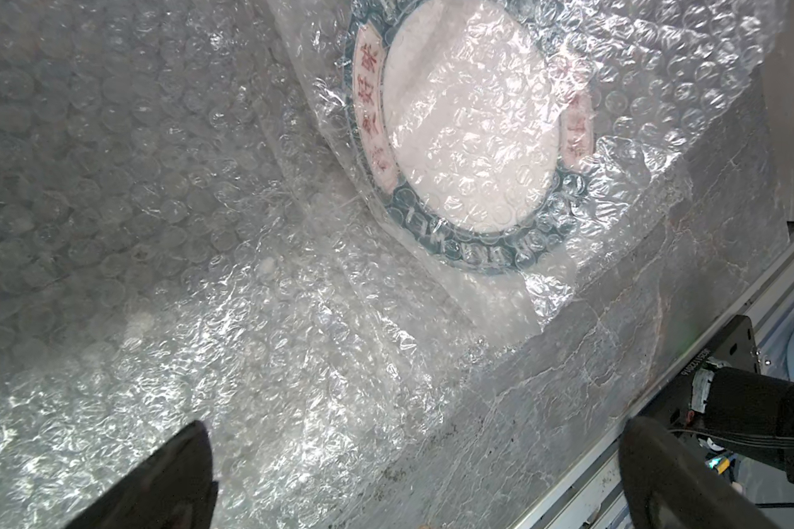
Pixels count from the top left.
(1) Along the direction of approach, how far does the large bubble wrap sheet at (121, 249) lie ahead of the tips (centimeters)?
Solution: Approximately 7.7 cm
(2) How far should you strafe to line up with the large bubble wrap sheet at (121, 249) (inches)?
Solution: Left: 4.5 in
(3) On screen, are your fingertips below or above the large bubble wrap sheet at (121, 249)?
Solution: Below
